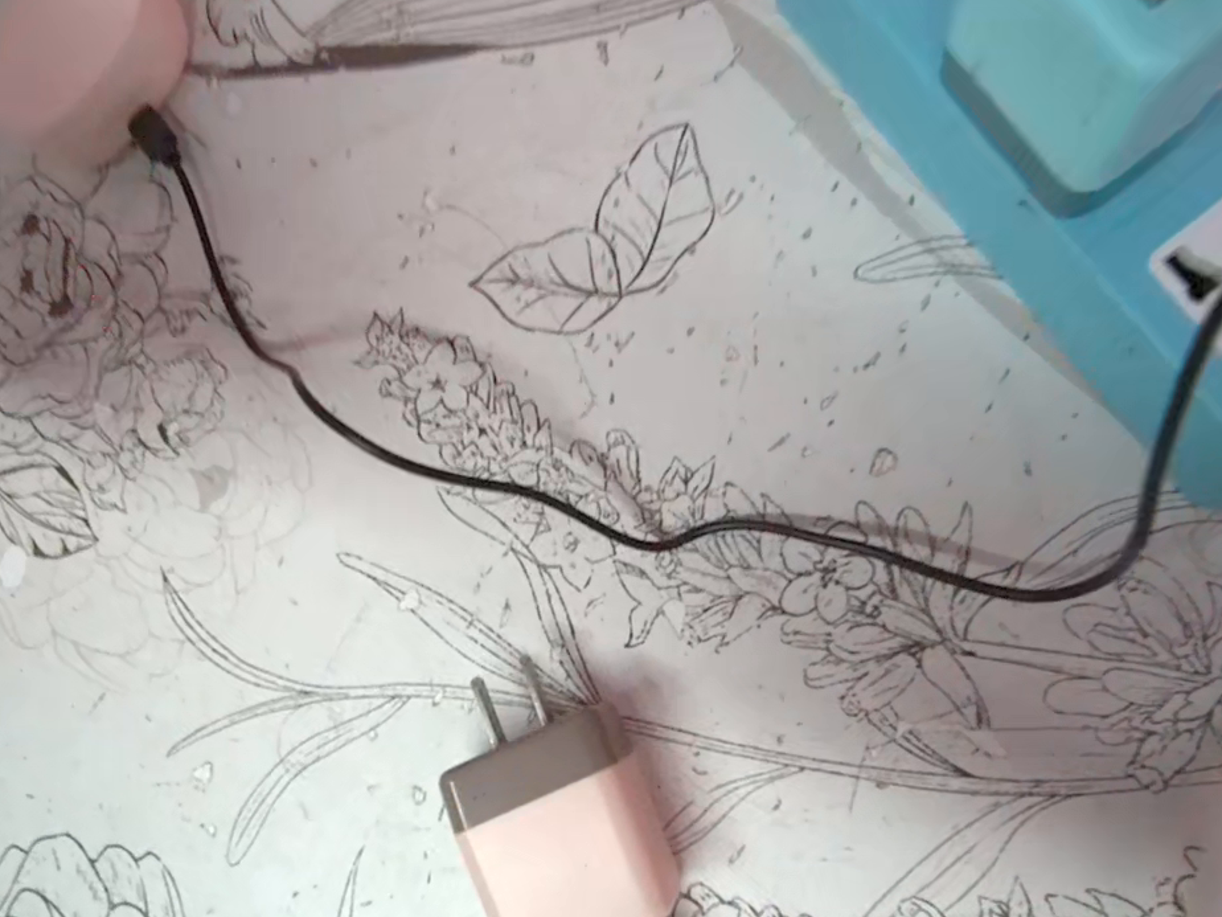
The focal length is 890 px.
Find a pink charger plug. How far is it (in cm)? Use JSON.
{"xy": [549, 803], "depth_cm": 19.2}
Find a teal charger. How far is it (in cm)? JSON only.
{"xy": [1078, 69], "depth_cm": 13.9}
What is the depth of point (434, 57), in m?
0.243
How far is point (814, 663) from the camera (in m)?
0.206
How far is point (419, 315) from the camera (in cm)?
23.9
